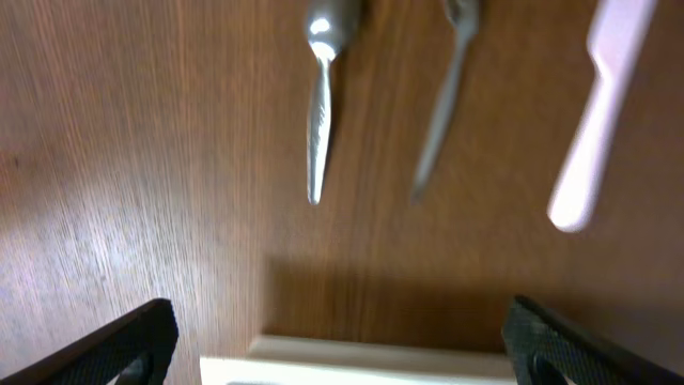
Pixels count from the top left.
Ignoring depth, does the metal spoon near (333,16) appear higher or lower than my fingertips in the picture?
In the picture, the metal spoon near (333,16) appears higher than the fingertips.
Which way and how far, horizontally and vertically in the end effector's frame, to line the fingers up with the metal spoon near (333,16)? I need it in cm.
Move the gripper 0.4 centimetres left and 7.6 centimetres up.
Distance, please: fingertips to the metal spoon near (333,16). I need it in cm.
15.3 centimetres away.
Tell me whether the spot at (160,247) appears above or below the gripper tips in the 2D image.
The spot at (160,247) appears above the gripper tips in the 2D image.
